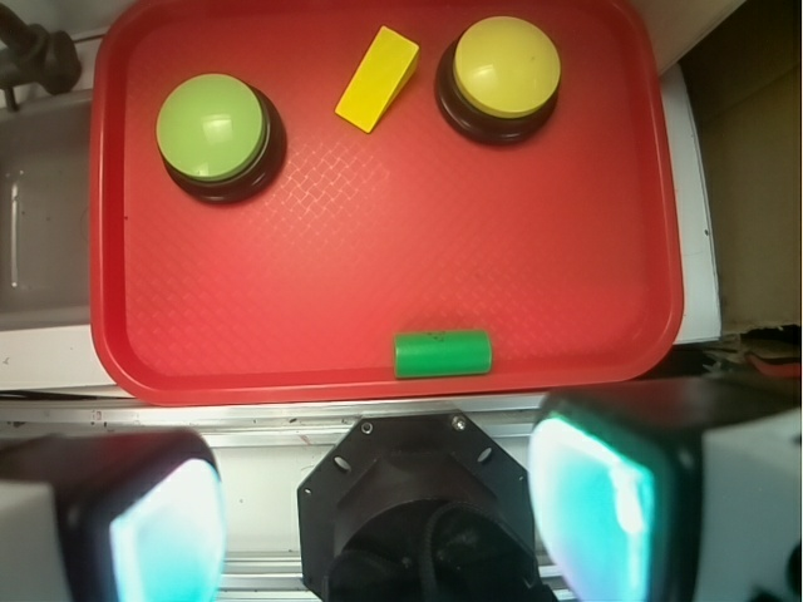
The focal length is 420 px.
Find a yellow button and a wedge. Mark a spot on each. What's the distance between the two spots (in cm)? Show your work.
Yellow button: pixel (506, 67), depth ≈ 25.6 cm
Wedge: pixel (378, 79), depth ≈ 27.9 cm
Difference across the image ≈ 8.2 cm
Depth difference = 27.9 - 25.6 = 2.3 cm
Total distance = √(difference across the image² + depth difference²) = √(8.2² + 2.3²) = 8.5 cm
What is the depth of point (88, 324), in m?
0.291
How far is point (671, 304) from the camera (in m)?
0.285
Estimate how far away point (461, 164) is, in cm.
29.3
